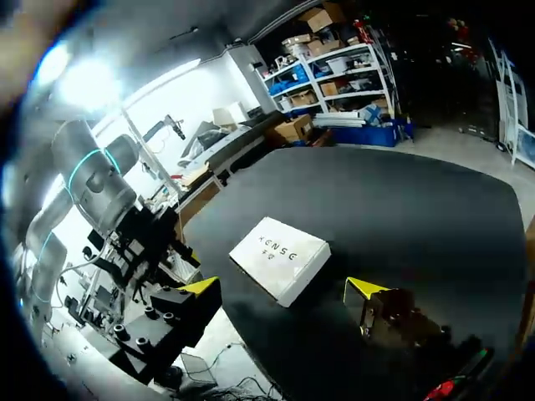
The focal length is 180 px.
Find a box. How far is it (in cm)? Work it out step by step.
Position in the image: (280, 258)
Edges: (256, 282), (303, 232)
Apparent size = √((303 - 256)² + (282 - 232)²) = 69 px
True size ≈ 14.5 cm
Distance = focal length · true size / apparent size = 180 · 14.5 / 69 = 37.8 cm
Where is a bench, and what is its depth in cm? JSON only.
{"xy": [401, 201], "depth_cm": 35.9}
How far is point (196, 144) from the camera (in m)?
2.67
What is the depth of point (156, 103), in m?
2.12
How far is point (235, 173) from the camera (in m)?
2.25
